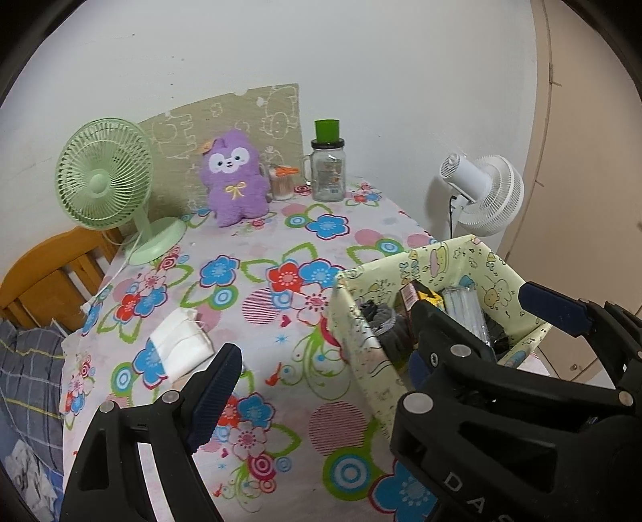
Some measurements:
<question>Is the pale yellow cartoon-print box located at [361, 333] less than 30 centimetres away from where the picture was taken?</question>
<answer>Yes.</answer>
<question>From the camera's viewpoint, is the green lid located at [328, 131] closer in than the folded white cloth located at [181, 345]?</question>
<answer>No.</answer>
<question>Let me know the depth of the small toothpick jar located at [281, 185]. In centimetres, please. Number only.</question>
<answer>54.2</answer>
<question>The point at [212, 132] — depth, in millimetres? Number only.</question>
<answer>469</answer>
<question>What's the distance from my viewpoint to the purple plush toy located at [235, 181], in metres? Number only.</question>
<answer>0.461</answer>
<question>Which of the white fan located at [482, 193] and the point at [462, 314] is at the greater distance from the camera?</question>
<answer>white fan located at [482, 193]</answer>
